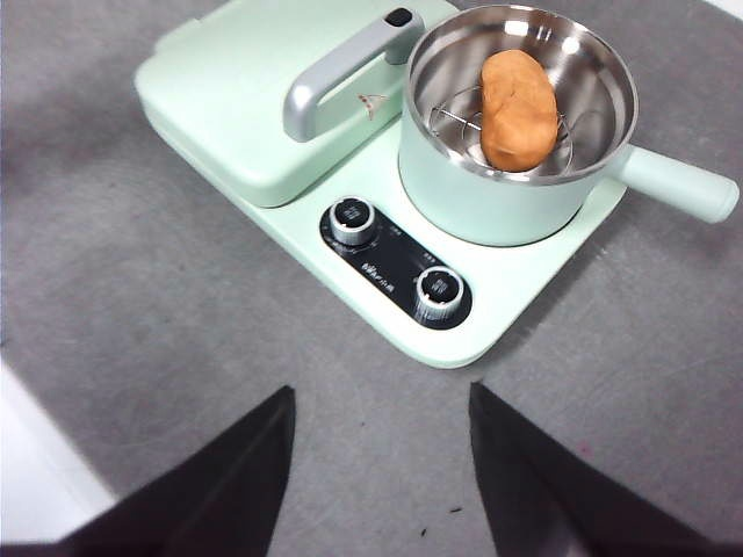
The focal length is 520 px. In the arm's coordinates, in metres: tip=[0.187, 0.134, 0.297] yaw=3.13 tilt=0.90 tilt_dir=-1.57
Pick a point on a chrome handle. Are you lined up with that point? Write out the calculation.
Chrome handle: at (337, 71)
Where the gripper would land if lowered vertically: (379, 523)
Gap right in the image ≈ -0.033 m
Gap up in the image ≈ 0.277 m
Image right, in the arm's axes = (cos(yaw), sin(yaw)) = (cos(3.13), sin(3.13)) = (-1.000, 0.012)
Image up, in the arm's axes = (-sin(yaw), cos(yaw)) = (-0.012, -1.000)
Move = gap right × image right + gap up × image up = -0.033 × (-1.000, 0.012) + 0.277 × (-0.012, -1.000) = (0.030, -0.277) m
Goal = tip + move = (0.187, 0.134) + (0.030, -0.277) = (0.217, -0.143) m
Length of the move = √(0.030² + (-0.277)²) = 0.279 m
Lined up (within 0.02 m)? 0.279 ≥ 0.02, so no
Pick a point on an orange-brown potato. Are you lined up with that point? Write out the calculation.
Orange-brown potato: at (518, 107)
Where the gripper would land if lowered vertically: (379, 523)
Gap right in the image ≈ 0.088 m
Gap up in the image ≈ 0.234 m
Image right, in the arm's axes = (cos(yaw), sin(yaw)) = (cos(3.13), sin(3.13)) = (-1.000, 0.012)
Image up, in the arm's axes = (-sin(yaw), cos(yaw)) = (-0.012, -1.000)
Move = gap right × image right + gap up × image up = 0.088 × (-1.000, 0.012) + 0.234 × (-0.012, -1.000) = (-0.091, -0.233) m
Goal = tip + move = (0.187, 0.134) + (-0.091, -0.233) = (0.096, -0.099) m
Length of the move = √((-0.091)² + (-0.233)²) = 0.250 m
Lined up (within 0.02 m)? 0.250 ≥ 0.02, so no
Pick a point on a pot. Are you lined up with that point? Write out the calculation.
Pot: at (495, 187)
Where the gripper would land if lowered vertically: (379, 523)
Gap right in the image ≈ 0.072 m
Gap up in the image ≈ 0.182 m
Image right, in the arm's axes = (cos(yaw), sin(yaw)) = (cos(3.13), sin(3.13)) = (-1.000, 0.012)
Image up, in the arm's axes = (-sin(yaw), cos(yaw)) = (-0.012, -1.000)
Move = gap right × image right + gap up × image up = 0.072 × (-1.000, 0.012) + 0.182 × (-0.012, -1.000) = (-0.074, -0.181) m
Goal = tip + move = (0.187, 0.134) + (-0.074, -0.181) = (0.113, -0.047) m
Length of the move = √((-0.074)² + (-0.181)²) = 0.196 m
Lined up (within 0.02 m)? 0.196 ≥ 0.02, so no
